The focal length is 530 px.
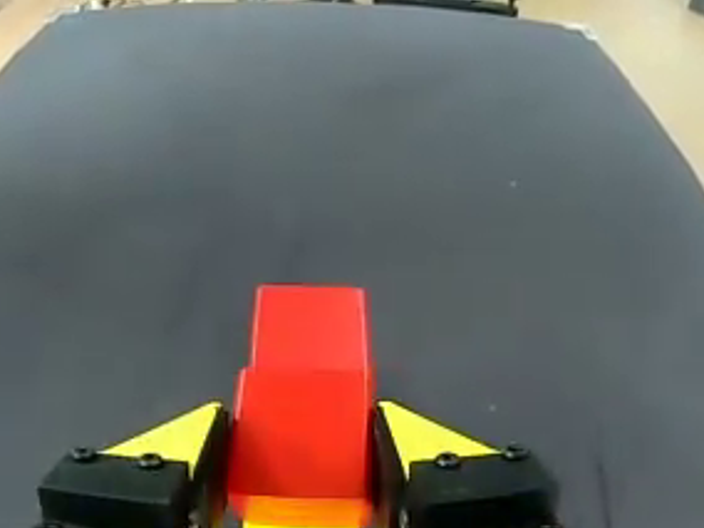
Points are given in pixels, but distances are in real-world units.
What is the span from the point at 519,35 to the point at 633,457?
0.47 m

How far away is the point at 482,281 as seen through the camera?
0.975 ft

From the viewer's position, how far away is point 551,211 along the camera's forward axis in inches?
13.34

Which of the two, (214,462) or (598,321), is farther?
(598,321)

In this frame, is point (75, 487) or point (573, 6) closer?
point (75, 487)

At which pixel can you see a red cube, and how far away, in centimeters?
(308, 350), 11.9 centimeters

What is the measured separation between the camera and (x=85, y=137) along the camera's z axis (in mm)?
370

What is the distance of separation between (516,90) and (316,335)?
1.319ft

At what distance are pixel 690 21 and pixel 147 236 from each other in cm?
402.1

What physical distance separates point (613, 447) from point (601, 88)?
14.91 inches

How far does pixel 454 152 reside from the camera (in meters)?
0.38

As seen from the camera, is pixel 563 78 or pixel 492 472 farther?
pixel 563 78

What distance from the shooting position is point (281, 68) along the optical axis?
0.45 m

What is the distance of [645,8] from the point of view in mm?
2884

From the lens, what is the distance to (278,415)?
0.11 metres

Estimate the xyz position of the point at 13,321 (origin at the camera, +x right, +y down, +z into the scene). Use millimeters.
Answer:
(-194, 37, 257)

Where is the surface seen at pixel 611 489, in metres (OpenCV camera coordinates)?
(0.125, 0.110, 0.214)

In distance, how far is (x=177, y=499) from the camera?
6.9cm
